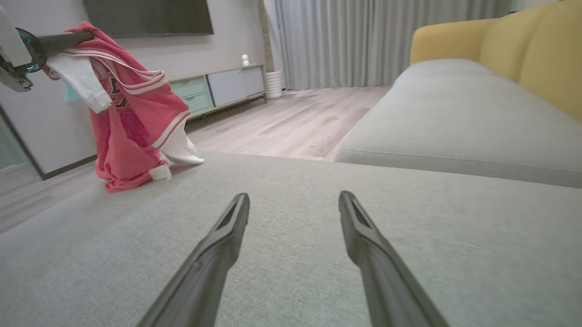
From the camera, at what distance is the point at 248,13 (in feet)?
9.834

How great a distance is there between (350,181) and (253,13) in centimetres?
368.6

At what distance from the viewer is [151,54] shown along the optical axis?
6.785 ft

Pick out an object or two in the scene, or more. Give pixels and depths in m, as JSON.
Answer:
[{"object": "broad grey fabric seat cushion", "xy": [408, 254], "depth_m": 0.191}]

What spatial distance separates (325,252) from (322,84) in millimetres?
3900

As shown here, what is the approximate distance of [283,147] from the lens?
1.548 metres

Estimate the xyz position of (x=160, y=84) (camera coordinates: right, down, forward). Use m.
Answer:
(-0.215, -0.160, 0.363)

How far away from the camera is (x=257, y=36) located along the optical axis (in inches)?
126.44

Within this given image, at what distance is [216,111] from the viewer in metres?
2.933

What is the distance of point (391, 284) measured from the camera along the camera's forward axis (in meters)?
0.064

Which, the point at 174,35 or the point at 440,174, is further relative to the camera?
the point at 174,35

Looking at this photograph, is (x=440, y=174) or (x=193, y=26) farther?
(x=193, y=26)

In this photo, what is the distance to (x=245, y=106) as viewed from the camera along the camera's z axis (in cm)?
314.8

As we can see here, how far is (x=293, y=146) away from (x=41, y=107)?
1822 millimetres

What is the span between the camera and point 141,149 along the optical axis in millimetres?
384

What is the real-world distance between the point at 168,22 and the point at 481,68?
2.598 m

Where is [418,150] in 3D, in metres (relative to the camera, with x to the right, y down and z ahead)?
(0.273, -0.068, 0.475)

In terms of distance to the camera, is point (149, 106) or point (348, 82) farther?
point (348, 82)
